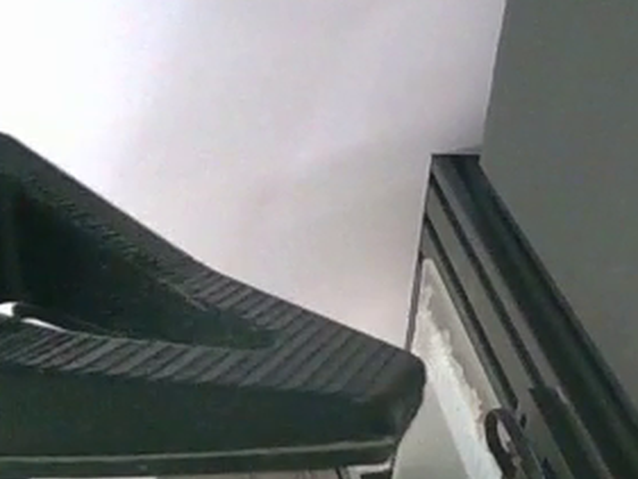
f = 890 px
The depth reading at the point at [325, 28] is 20.5 inches.
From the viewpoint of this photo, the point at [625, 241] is 12.7 inches away.
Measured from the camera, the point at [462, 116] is 22.0 inches away.
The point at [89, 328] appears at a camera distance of 4.6 inches.
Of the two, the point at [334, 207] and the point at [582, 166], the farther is the point at [334, 207].
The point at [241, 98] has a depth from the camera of 21.1 inches.
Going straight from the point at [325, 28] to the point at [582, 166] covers 8.2 inches.
